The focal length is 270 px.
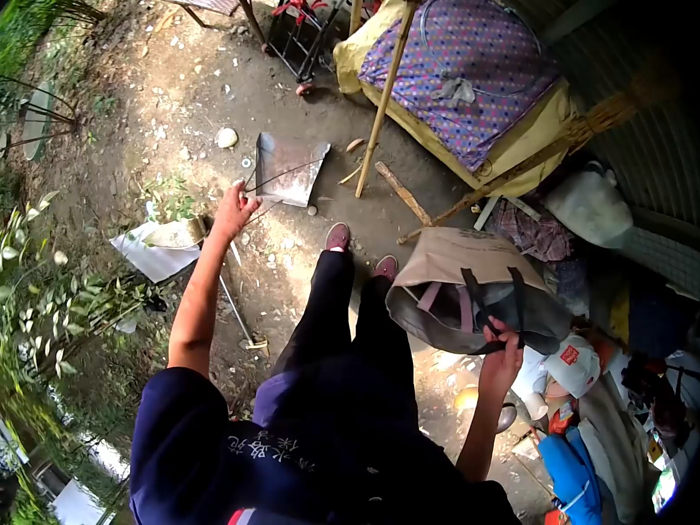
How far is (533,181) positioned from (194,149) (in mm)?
1361

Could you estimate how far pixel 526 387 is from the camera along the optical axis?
5.493ft

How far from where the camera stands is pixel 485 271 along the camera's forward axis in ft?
1.637

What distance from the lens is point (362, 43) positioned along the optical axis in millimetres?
638

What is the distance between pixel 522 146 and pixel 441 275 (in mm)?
555

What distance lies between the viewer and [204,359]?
12.87 inches

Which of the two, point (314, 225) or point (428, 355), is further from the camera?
point (428, 355)

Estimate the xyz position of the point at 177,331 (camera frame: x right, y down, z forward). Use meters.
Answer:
(-0.243, 0.098, 0.316)

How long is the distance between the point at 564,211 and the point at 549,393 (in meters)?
1.540

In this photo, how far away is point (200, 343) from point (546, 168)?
3.177 ft

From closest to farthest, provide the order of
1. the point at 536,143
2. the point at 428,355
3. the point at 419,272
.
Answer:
1. the point at 419,272
2. the point at 536,143
3. the point at 428,355

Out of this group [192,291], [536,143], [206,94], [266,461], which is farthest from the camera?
[206,94]

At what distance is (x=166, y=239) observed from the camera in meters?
0.930

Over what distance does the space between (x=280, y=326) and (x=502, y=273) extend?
1.115 metres

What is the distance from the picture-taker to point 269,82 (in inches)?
36.98

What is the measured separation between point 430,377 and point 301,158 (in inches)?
60.40

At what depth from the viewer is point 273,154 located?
102.5 centimetres

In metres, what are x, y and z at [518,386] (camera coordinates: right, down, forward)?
(1.423, 0.995, 1.731)

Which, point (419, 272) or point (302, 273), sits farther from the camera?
point (302, 273)

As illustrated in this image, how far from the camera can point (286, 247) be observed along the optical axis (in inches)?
47.69

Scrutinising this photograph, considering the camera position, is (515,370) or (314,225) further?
(314,225)

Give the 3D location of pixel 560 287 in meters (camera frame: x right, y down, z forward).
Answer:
(1.135, 0.120, 1.113)

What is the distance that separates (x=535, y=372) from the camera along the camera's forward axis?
1638 mm
